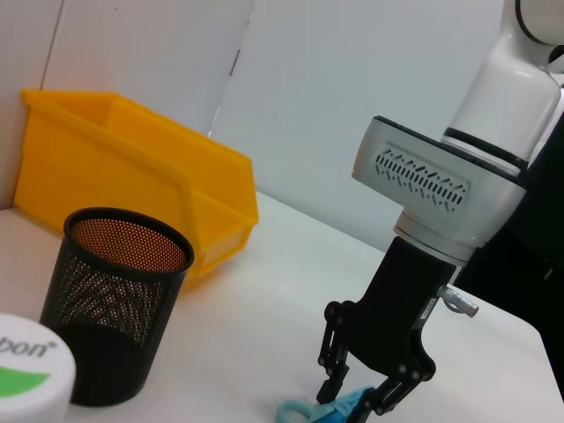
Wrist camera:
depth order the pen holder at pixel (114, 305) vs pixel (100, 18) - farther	pixel (100, 18)
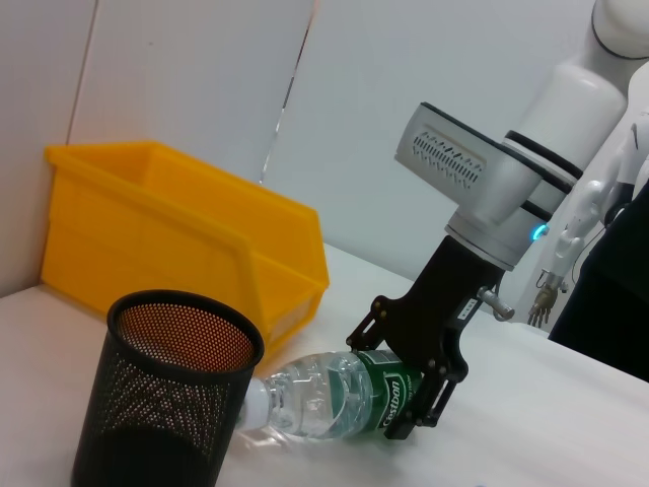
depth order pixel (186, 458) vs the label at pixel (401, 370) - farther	the label at pixel (401, 370)
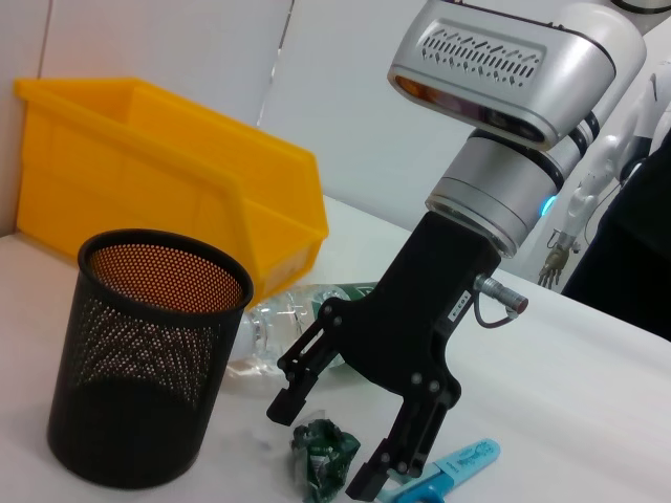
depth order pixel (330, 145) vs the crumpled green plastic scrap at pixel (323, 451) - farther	pixel (330, 145)
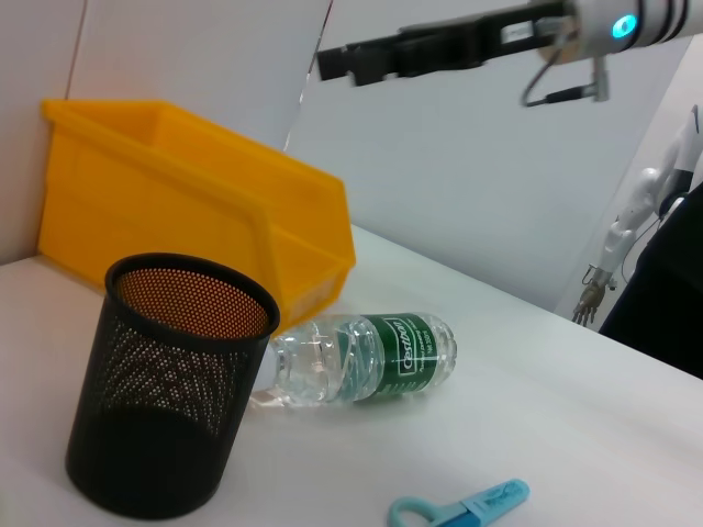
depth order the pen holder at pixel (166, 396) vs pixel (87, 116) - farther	pixel (87, 116)
